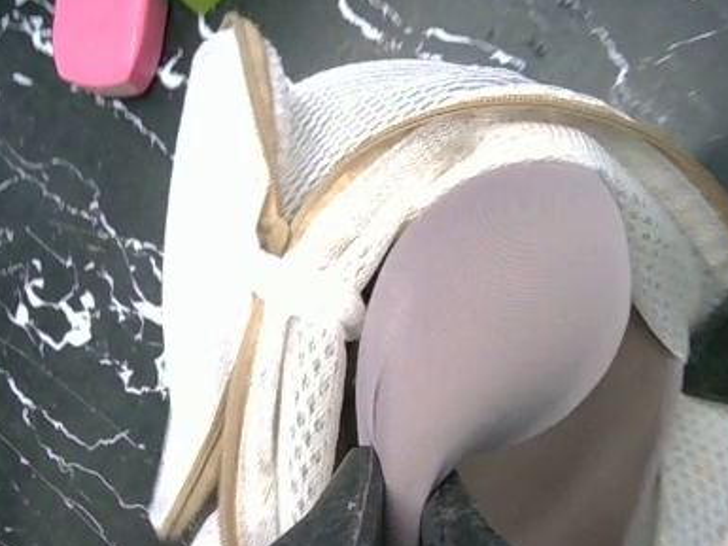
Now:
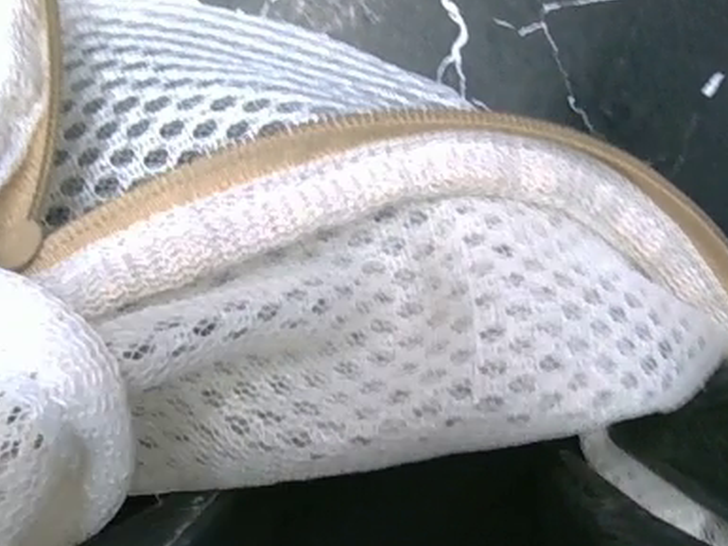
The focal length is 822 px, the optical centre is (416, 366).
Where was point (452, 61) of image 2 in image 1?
[619, 84]
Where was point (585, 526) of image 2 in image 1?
on the gripper
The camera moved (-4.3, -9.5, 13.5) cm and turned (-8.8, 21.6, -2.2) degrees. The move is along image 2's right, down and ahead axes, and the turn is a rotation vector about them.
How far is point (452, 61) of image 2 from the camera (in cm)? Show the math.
Match in image 1: (619, 84)
Lens distortion: small
With the camera's turn undone = (619, 84) rotated by (8.8, -21.6, 2.2) degrees = (321, -56)
Shift in x = 321 - 452 = -131 px
Pixels from centre = 321 - 416 = -95 px
Depth = (focal length * move right - pixels from centre * move ahead) / shift = (822 * (-4.3) - (-95) * 13.5) / (-131) = (-3534.6 - (-1282.5)) / (-131) = -2252.1 / (-131) = 17.2 cm
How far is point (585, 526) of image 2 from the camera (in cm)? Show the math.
Match in image 1: it moves with the camera, so can't triangulate
Estimated depth ≈ 11.3 cm
